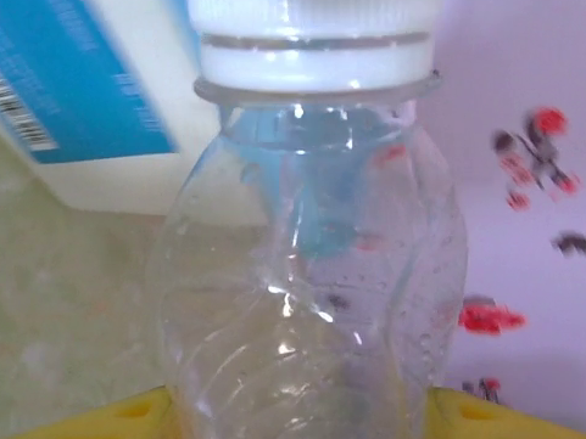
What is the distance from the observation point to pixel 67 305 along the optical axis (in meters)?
0.299

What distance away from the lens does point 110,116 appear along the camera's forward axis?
0.213 meters

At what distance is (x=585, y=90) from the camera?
41.1 cm

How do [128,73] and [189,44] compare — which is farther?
[128,73]

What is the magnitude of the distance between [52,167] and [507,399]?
77.5cm

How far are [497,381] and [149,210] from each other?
67.9cm

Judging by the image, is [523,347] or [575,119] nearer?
[575,119]

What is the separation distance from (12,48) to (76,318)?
17.1 centimetres

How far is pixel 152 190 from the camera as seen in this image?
24.4cm

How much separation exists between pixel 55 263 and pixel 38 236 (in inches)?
0.79

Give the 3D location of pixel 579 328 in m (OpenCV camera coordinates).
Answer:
(0.377, 0.144, 0.617)

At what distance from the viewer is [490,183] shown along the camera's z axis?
19.67 inches

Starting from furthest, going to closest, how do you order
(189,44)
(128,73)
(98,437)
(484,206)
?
(484,206) → (128,73) → (189,44) → (98,437)

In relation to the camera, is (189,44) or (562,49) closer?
(189,44)

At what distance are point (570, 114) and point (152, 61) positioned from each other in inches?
15.49

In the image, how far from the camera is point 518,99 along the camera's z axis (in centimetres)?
43.1

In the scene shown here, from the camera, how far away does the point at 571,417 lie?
2.494 feet

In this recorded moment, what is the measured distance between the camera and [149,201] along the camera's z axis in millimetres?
253

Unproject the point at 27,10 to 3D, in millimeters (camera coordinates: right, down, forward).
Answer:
(-101, -80, 185)

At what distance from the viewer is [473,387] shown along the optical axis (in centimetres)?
77.1

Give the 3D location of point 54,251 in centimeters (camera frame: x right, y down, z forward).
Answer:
(-14.6, 1.9, 29.2)

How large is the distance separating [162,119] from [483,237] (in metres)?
0.449

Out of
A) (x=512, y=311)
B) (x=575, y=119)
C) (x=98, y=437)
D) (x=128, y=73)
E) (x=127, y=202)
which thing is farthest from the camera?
(x=512, y=311)
